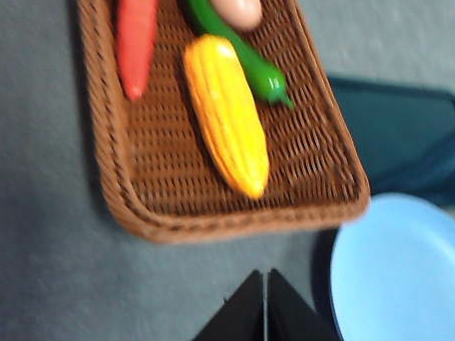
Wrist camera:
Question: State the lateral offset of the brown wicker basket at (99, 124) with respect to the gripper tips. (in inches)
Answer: Left: 4.0 inches.

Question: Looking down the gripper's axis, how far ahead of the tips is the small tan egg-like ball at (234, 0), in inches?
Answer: 13.4 inches.

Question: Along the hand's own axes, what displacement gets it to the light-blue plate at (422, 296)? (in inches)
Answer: Right: 5.4 inches; down: 6.9 inches; forward: 9.3 inches.

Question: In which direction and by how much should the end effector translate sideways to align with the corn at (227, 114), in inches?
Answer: Left: 1.2 inches.

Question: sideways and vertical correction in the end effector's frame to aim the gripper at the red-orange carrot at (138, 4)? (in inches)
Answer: Left: 3.9 inches; up: 2.8 inches.

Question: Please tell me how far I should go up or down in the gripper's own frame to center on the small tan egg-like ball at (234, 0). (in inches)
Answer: Up: 2.9 inches.

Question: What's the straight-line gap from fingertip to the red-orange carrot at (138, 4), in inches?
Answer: 11.6 inches.

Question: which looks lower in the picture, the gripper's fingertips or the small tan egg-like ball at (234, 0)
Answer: The gripper's fingertips.

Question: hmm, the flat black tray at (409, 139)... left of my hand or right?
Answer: Right.

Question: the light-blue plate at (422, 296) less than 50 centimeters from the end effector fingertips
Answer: Yep.

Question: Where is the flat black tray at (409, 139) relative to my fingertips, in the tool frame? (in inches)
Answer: Right: 6.3 inches; down: 2.8 inches; forward: 15.2 inches.

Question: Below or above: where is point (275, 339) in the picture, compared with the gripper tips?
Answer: Below.

